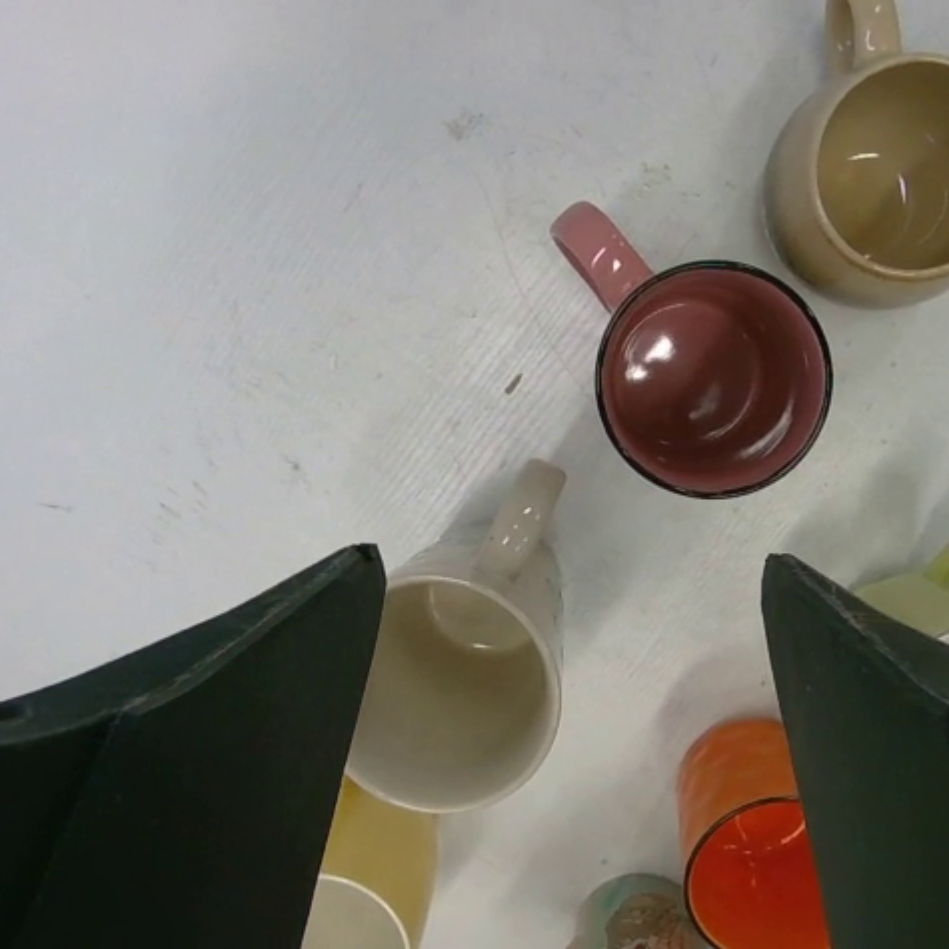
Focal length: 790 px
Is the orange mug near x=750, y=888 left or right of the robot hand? Right
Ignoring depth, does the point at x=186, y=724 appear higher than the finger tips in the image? No
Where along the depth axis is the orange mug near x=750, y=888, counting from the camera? About 39.2 centimeters
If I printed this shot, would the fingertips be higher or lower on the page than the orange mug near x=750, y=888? Higher
